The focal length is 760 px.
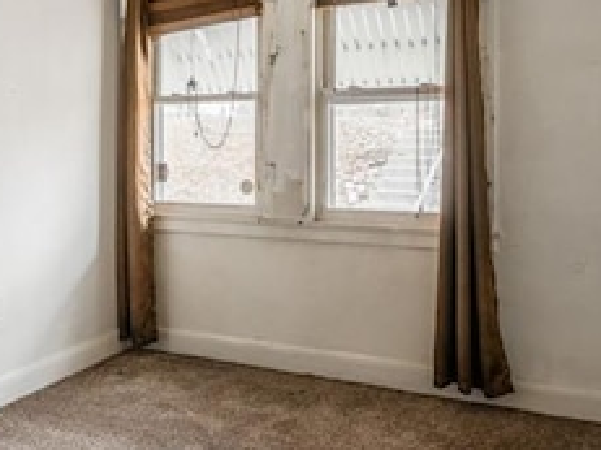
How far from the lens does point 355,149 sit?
3.86 meters

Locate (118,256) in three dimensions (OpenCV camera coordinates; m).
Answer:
(-1.03, 0.17, 4.18)

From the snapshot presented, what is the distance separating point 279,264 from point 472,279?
3.33 feet

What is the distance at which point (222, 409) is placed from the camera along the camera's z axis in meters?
3.45

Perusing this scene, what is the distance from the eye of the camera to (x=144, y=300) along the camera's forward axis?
4.16 m

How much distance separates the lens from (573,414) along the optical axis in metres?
3.54

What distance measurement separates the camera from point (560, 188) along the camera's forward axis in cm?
349

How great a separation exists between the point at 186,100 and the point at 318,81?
80cm

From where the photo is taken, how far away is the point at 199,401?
3529 mm

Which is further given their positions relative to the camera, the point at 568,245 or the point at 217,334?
the point at 217,334

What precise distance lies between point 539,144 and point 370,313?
1.12 m

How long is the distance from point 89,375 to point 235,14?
2.02 m

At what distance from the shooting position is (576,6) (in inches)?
133

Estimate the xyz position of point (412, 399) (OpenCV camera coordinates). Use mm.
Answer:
(489, 777, 3680)

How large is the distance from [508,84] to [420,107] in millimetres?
412

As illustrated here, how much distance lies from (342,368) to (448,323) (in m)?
0.66

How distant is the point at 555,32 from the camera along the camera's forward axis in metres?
3.43

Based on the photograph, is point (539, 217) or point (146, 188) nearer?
point (539, 217)

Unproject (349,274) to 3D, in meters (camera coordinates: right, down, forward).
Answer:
(0.23, 0.23, 3.87)

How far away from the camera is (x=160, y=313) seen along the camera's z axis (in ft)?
14.0
